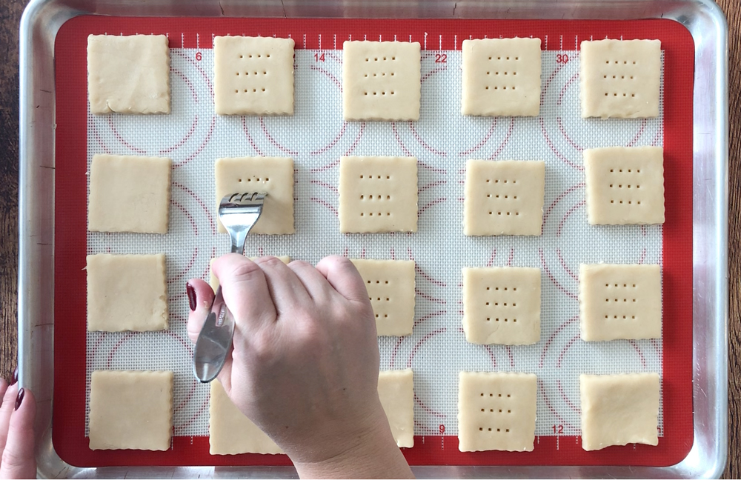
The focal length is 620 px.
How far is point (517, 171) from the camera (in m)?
0.44
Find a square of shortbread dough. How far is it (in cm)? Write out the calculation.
Position in the image: (131, 410)
Edges: (90, 418), (172, 402)
Apparent size = √((172 - 90)² + (418 - 402)²) = 84 px
True size ≈ 5.8 cm
Depth = focal length × true size / apparent size = 620 × 5.8 / 84 = 42.8 cm
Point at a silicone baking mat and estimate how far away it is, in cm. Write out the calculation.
Position in the image: (427, 248)
Edges: (58, 204), (689, 244)
Apparent size = √((689 - 58)² + (244 - 204)²) = 632 px
True size ≈ 44.8 cm
Depth = focal length × true size / apparent size = 620 × 44.8 / 632 = 43.9 cm
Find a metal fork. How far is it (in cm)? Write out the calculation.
Position in the image: (219, 314)
Edges: (204, 382), (246, 194)
Apparent size = √((246 - 204)² + (382 - 194)²) = 193 px
True size ≈ 9.8 cm
Depth = focal length × true size / apparent size = 620 × 9.8 / 193 = 31.5 cm
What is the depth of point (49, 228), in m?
0.44
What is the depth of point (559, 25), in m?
0.45
